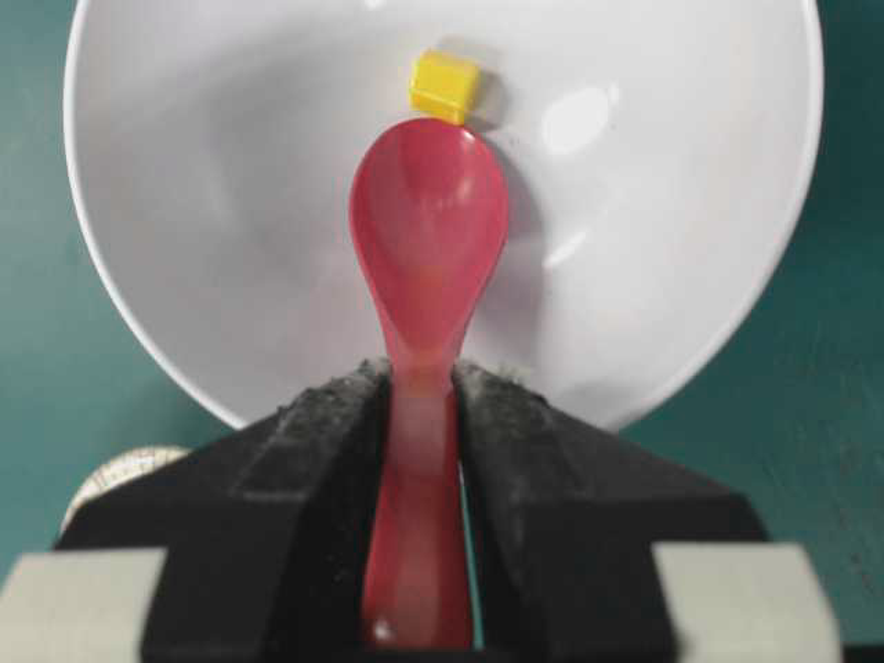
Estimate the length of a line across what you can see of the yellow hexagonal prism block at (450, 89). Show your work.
Actual size ≈ 1.7 cm
Edge pixels: (410, 75), (476, 98)
Apparent size = √((476 − 410)² + (98 − 75)²) = 70 px
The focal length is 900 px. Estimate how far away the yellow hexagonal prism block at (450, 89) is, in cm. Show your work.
Distance = focal length × actual size ÷ apparent size = 900 × 1.7 ÷ 70 = 21.9 cm
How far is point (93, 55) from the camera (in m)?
0.186
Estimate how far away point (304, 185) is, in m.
0.229
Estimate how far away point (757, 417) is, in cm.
23.6
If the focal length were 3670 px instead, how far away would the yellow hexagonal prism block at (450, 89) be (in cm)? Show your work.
Distance = focal length × actual size ÷ apparent size = 3670 × 1.7 ÷ 70 = 89.1 cm
